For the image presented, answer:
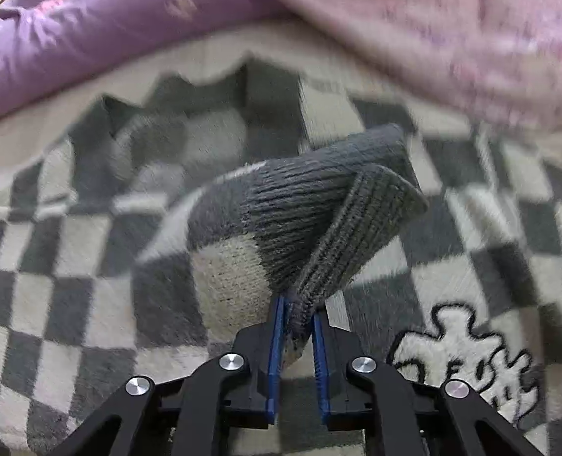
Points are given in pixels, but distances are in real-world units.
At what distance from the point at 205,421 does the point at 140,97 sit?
0.986ft

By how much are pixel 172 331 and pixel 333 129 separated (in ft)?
0.57

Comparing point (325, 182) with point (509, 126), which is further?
point (509, 126)

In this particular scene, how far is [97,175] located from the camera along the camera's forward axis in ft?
0.70

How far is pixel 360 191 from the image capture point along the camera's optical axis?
9.4cm

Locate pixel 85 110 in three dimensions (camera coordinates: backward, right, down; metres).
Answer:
(-0.268, -0.220, -0.130)

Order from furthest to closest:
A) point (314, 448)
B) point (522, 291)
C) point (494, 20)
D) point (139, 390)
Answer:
point (494, 20) > point (522, 291) > point (314, 448) > point (139, 390)

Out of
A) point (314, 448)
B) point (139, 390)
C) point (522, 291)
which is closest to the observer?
point (139, 390)

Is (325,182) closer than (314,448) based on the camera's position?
Yes

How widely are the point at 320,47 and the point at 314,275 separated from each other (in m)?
0.27

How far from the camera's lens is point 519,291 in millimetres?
157

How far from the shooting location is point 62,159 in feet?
0.74

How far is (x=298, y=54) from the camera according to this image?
0.27 metres

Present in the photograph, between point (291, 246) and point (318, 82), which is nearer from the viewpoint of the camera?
point (291, 246)

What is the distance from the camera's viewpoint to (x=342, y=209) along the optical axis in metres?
0.10

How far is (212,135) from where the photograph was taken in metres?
0.22

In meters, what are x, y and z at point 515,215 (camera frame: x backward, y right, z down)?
(-0.181, 0.178, -0.010)

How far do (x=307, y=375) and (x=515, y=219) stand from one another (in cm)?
18.7

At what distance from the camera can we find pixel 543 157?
20.2 cm

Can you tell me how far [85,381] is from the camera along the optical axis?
0.15m

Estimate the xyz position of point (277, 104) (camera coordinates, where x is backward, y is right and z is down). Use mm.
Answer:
(-222, -4, -95)

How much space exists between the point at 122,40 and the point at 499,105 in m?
0.39

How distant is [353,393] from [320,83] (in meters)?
0.24
